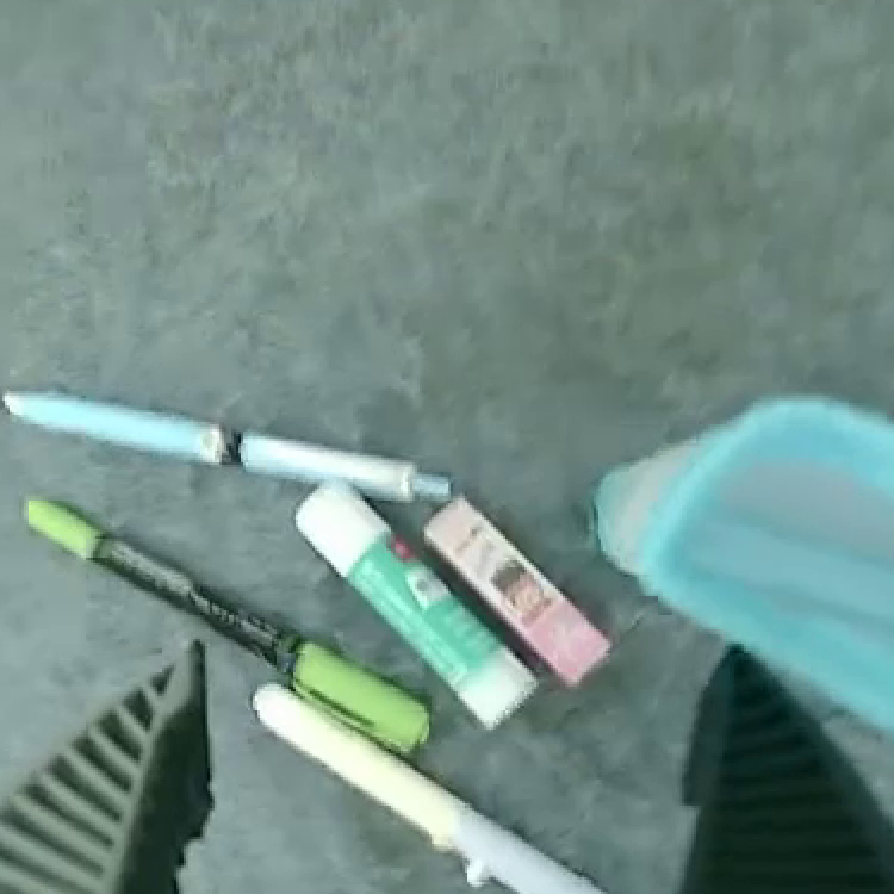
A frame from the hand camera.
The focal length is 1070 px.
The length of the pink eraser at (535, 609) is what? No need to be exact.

2 inches

